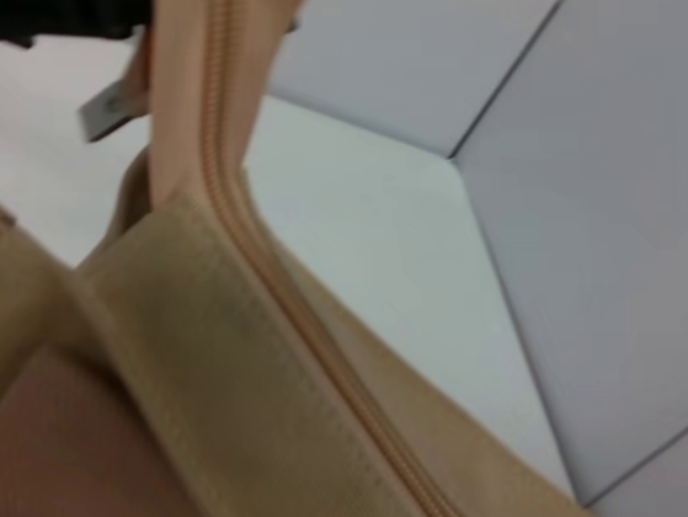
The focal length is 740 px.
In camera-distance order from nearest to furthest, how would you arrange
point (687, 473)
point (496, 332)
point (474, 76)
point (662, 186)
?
point (687, 473) → point (662, 186) → point (496, 332) → point (474, 76)

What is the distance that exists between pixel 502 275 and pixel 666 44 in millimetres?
222

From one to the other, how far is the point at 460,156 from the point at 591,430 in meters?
0.341

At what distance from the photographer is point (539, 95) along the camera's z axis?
67.0 cm

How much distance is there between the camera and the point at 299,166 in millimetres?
651

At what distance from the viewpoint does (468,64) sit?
71.7 centimetres

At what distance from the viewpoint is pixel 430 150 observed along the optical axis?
77.9 centimetres

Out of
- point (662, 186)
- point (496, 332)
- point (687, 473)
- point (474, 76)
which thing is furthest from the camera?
point (474, 76)

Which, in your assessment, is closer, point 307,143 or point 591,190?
point 591,190

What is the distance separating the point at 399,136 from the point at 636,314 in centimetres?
34.1

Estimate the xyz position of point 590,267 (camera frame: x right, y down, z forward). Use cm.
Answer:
(18.3, 0.7, 55.5)

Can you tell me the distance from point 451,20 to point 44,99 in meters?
0.356

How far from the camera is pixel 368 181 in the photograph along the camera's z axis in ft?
2.237

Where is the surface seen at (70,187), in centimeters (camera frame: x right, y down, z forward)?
(-18.8, -4.9, 52.0)

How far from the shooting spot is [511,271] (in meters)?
0.644

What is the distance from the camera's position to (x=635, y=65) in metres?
0.567

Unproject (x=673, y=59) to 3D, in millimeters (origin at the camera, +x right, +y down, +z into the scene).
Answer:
(234, -141, 534)

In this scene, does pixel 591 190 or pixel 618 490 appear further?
pixel 591 190

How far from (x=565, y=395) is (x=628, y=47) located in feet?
0.890

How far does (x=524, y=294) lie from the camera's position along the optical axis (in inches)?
24.41

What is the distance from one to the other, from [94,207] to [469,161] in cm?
38.5

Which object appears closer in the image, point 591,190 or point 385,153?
point 591,190

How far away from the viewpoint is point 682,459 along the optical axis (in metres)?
0.445
